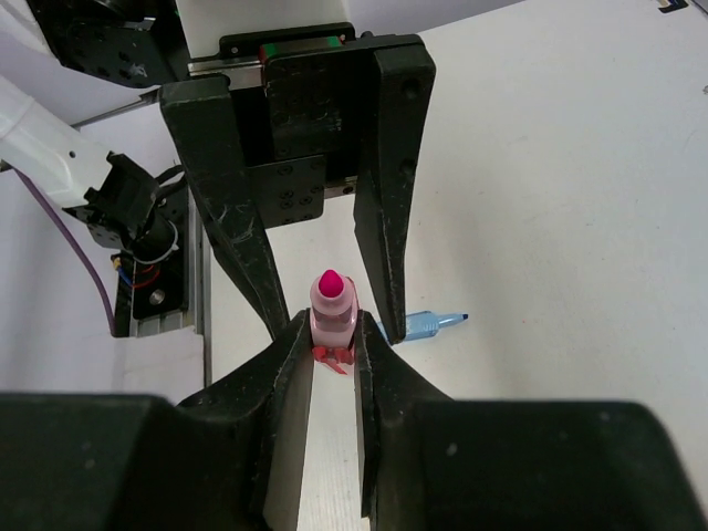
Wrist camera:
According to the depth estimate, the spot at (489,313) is 445 mm from the camera.
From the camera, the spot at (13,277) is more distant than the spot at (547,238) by 141 mm.
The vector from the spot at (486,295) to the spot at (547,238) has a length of 96 mm.
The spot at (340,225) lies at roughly 531 mm from the camera.
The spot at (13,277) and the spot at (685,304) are 827 mm apart.
